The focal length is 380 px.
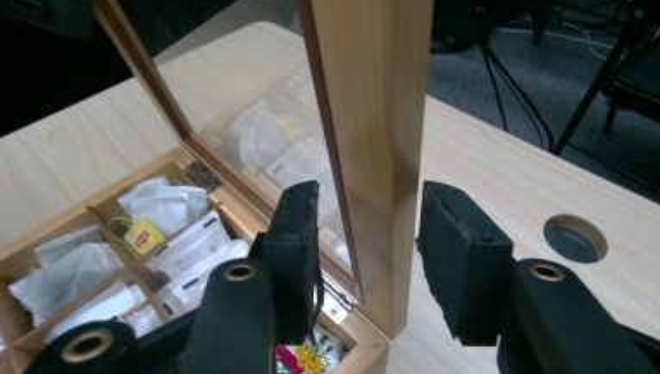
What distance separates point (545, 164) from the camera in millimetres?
374

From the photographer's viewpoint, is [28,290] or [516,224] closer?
[28,290]

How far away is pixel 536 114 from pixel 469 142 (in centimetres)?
115.8

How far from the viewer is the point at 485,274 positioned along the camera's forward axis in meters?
0.07

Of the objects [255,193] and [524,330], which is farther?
[255,193]

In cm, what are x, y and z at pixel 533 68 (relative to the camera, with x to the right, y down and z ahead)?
(86.3, -50.5, 156.1)

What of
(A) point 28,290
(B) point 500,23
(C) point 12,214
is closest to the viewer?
(A) point 28,290

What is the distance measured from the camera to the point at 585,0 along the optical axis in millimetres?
1853

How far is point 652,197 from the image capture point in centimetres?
106.0

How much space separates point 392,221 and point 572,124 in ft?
3.59

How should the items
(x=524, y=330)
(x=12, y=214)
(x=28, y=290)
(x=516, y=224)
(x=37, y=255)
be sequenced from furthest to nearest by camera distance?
(x=12, y=214), (x=516, y=224), (x=37, y=255), (x=28, y=290), (x=524, y=330)

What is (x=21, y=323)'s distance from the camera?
0.769 ft

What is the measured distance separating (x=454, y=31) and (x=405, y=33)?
1765 mm

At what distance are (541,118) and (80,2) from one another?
147.3 cm

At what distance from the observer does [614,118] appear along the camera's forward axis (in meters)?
1.30

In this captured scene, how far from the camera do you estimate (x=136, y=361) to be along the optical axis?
60 millimetres

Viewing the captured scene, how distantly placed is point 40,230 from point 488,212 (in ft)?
1.17

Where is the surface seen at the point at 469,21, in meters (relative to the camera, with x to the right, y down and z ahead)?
(0.597, -0.707, 1.578)

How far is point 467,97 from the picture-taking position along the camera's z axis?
1.46 metres

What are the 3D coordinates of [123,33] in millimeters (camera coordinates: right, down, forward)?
(-129, -96, 234)

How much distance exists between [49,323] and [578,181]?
0.43 meters

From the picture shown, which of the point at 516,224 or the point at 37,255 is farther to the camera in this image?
the point at 516,224

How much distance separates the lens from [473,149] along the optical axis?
0.39 m
